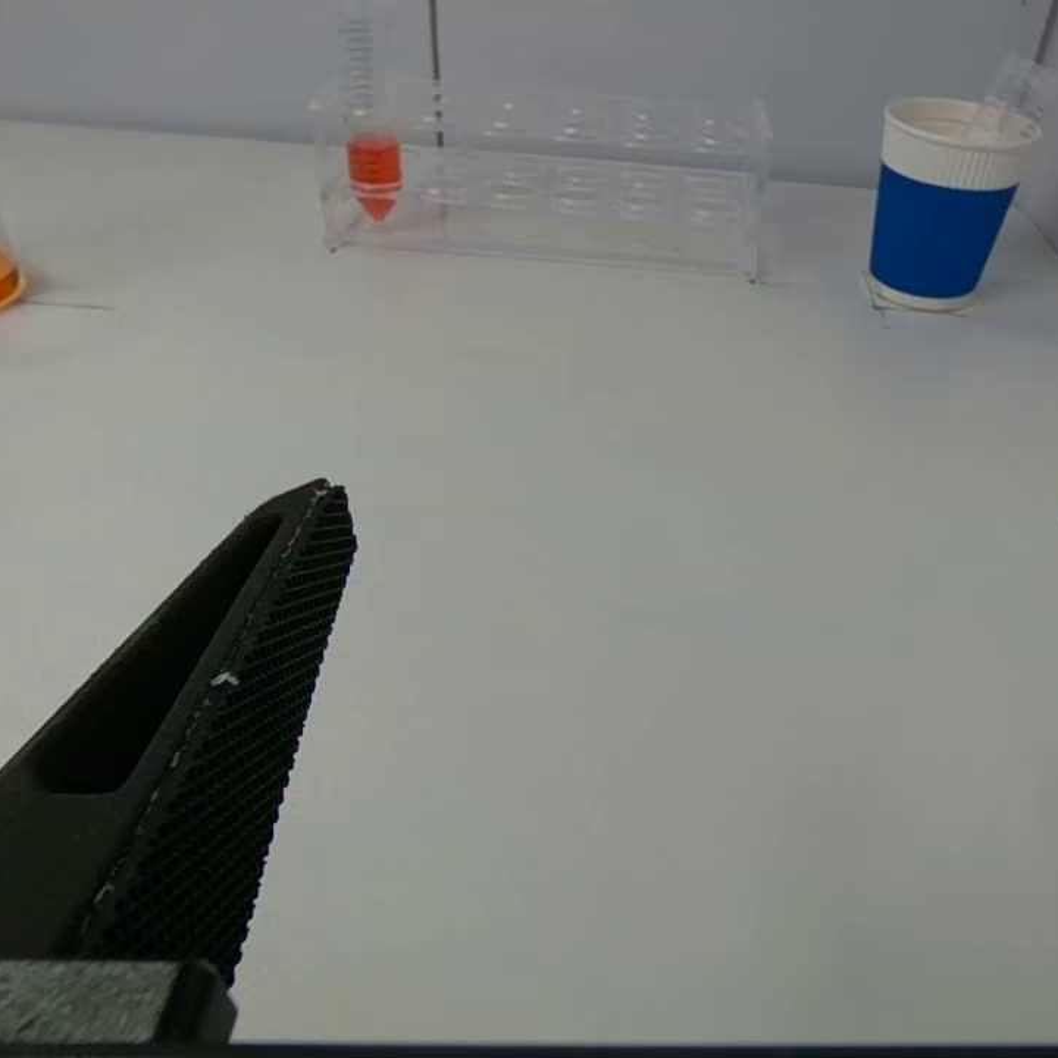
**What's the blue paper cup's width?**
6.3 cm.

**Give the depth of the blue paper cup relative to the camera.**
45.8 cm.

**Give the true size of the blue paper cup along its longest axis.**
11.0 cm.

